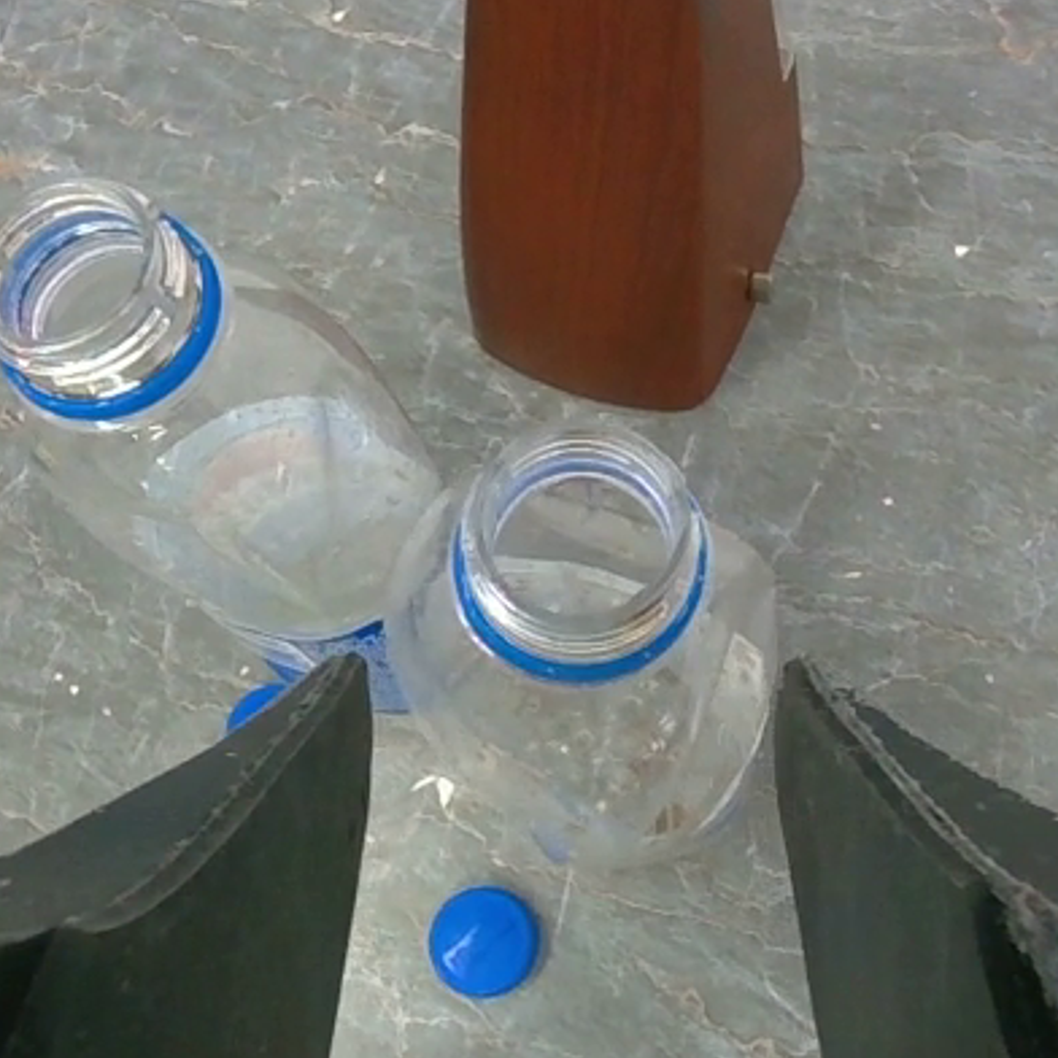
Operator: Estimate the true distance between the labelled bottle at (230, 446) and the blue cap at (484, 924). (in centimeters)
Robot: 19.9
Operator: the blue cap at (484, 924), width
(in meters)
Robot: 0.030
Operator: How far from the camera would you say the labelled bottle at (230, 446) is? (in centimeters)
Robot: 16.9
